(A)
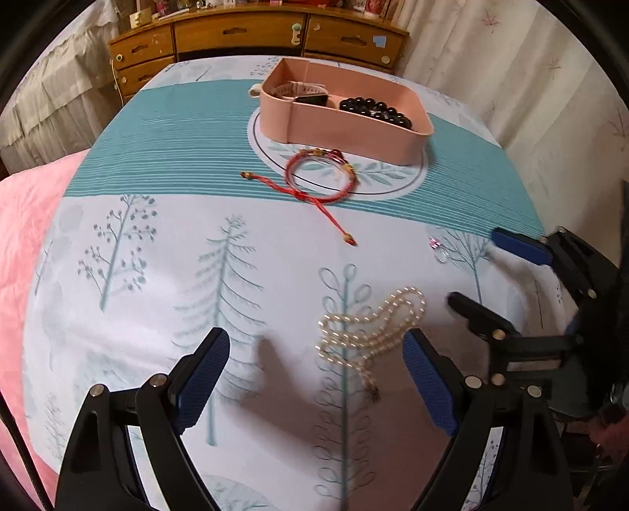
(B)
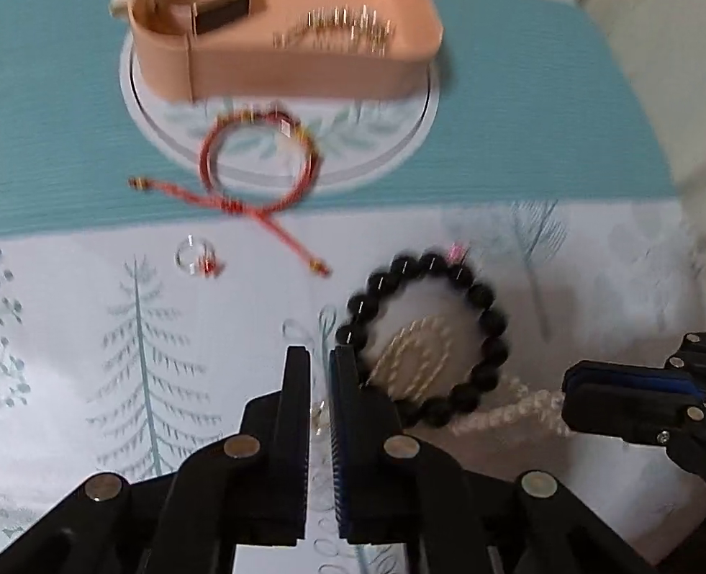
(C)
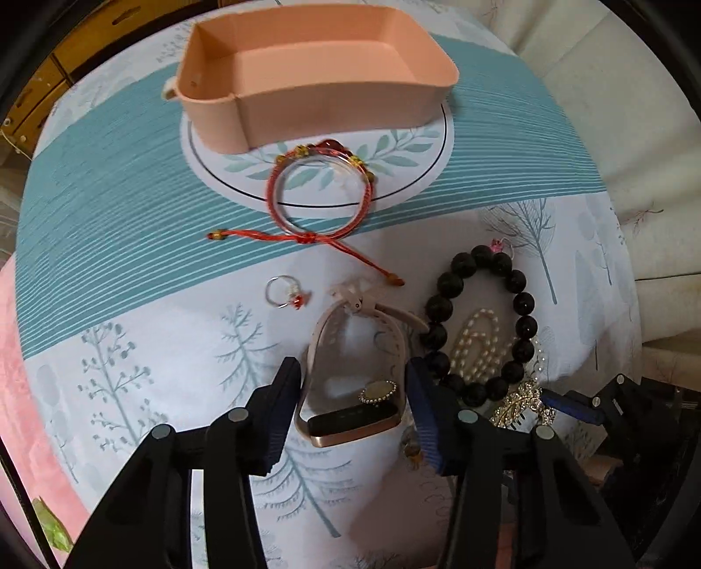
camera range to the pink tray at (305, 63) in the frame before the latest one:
20.6 cm
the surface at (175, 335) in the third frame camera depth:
12.6 cm
